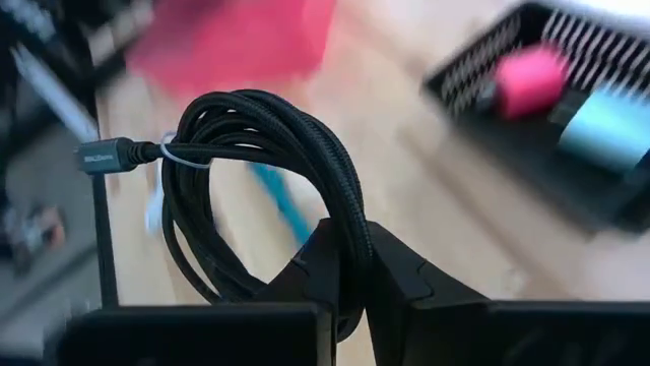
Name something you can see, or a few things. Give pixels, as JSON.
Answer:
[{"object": "cable", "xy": [258, 183]}]

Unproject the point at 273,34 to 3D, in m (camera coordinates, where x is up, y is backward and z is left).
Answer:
(0.194, -0.436, 0.066)

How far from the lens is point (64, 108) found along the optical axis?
49.3 cm

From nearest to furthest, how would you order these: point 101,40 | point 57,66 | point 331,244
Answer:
point 331,244 → point 57,66 → point 101,40

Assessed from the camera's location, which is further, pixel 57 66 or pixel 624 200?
pixel 57 66

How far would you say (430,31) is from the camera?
1.104ft

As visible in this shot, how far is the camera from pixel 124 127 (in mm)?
479

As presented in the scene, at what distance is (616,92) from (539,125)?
4.8 cm

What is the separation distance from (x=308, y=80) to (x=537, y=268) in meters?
0.280

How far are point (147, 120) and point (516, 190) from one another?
0.457 meters

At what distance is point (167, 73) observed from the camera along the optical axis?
42.3 centimetres

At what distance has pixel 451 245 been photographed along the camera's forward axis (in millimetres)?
242

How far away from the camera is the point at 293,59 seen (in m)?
0.374

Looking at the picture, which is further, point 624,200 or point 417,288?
point 624,200

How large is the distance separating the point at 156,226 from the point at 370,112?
0.847 ft

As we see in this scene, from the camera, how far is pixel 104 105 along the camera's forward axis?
534mm

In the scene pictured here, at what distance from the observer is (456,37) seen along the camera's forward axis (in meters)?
0.321

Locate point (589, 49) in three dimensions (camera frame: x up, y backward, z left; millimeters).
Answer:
(93, -230, -187)
